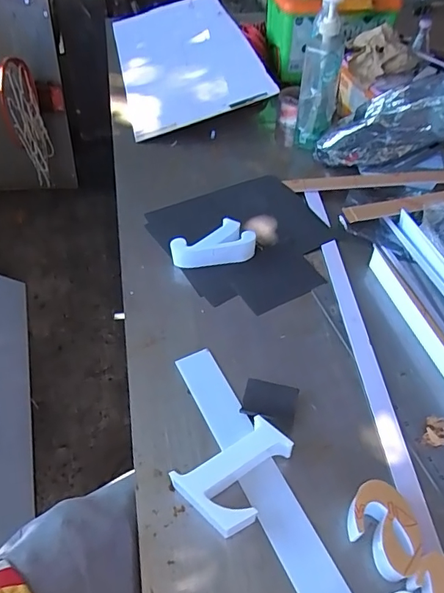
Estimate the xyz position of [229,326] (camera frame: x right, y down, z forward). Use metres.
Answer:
(0.011, 0.046, 0.713)

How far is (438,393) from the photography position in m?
0.62

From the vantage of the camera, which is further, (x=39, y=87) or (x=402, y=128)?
(x=39, y=87)

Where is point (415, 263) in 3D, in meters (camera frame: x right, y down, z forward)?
(0.337, -0.058, 0.797)

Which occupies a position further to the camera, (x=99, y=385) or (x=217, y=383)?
(x=99, y=385)

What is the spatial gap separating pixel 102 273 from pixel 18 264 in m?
0.34

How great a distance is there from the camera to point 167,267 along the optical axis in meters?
0.80

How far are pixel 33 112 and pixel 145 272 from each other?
1651 mm

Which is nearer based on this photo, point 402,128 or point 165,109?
point 402,128

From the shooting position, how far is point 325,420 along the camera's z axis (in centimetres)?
60.0

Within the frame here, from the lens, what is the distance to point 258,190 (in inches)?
36.33

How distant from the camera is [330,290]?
757 mm

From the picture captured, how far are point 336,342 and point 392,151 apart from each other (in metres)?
0.48

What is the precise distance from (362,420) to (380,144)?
597 mm

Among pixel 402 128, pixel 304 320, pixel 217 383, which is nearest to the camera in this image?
pixel 217 383

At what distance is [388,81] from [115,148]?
1.916 ft

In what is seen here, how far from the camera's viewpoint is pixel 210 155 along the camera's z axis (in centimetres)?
99.6

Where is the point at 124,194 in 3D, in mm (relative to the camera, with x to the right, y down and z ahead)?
(-192, -201, 943)

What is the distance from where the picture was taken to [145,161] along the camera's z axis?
1006mm

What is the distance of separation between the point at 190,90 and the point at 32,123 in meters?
1.24

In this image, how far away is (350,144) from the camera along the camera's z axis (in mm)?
943

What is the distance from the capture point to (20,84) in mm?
2049

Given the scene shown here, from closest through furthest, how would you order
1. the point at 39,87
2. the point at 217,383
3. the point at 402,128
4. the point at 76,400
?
the point at 217,383 < the point at 402,128 < the point at 76,400 < the point at 39,87
